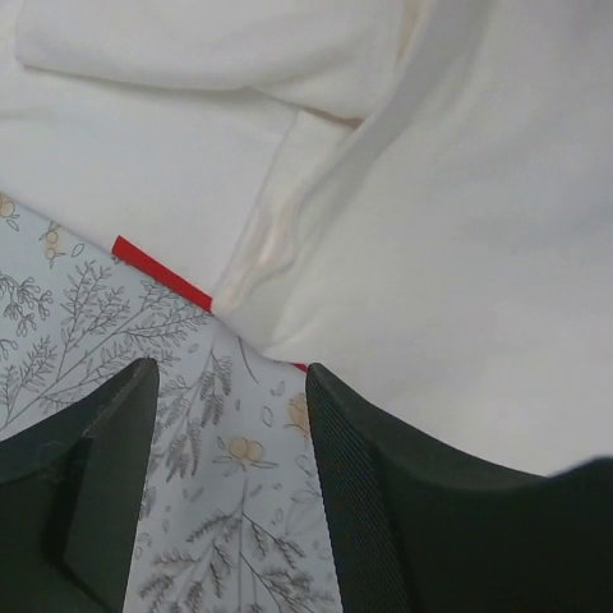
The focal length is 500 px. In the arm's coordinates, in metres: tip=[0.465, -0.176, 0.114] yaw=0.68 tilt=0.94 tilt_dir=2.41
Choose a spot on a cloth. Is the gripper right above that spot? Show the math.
Cloth: at (321, 54)
Spot straight below the gripper: (272, 357)
Error right in the image ≈ 0.024 m
Error up in the image ≈ 0.149 m
Image right, in the arm's axes = (cos(yaw), sin(yaw)) = (cos(0.68), sin(0.68)) = (0.778, 0.629)
Image up, in the arm's axes = (-sin(yaw), cos(yaw)) = (-0.629, 0.778)
Move = error right * image right + error up * image up = 0.024 * (0.778, 0.629) + 0.149 * (-0.629, 0.778) = (-0.075, 0.131) m
New position = tip + move = (0.465, -0.176) + (-0.075, 0.131) = (0.390, -0.045) m
Length of the move = sqrt((-0.075)^2 + 0.131^2) = 0.151 m
Lined up (within 0.02 m)? 0.151 >= 0.02, so no
